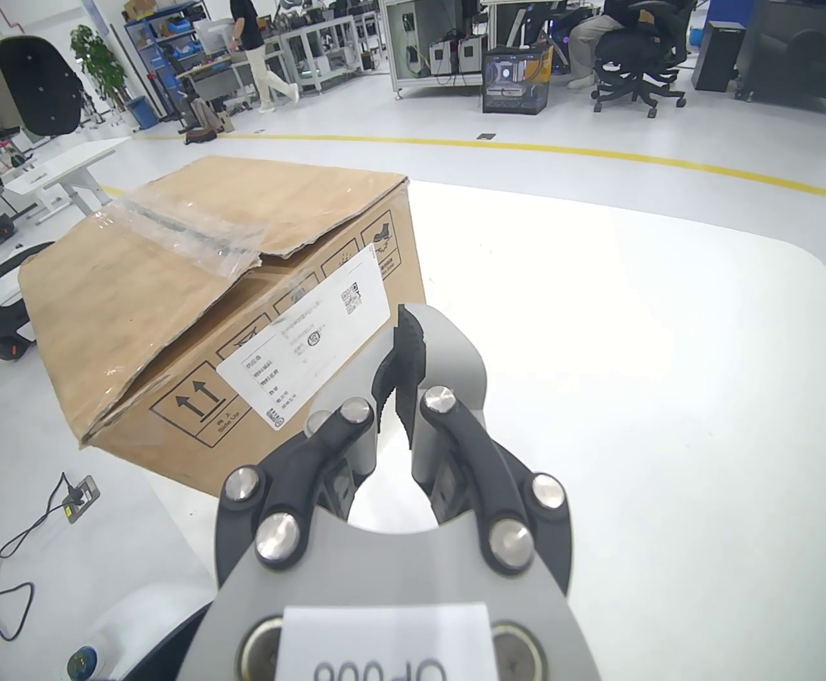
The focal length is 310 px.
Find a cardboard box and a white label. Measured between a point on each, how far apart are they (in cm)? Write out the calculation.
Cardboard box: at (156, 287), depth ≈ 18.3 cm
White label: at (285, 362), depth ≈ 19.6 cm
Difference in the image plane ≈ 8.9 cm
Depth difference = 19.6 − 18.3 = 1.3 cm
Straight-line distance = √(difference in the image plane² + depth difference²) = √(8.9² + 1.3²) = 9.0 cm
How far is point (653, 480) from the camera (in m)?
0.21
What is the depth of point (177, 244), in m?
0.21
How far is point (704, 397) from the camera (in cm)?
23.9
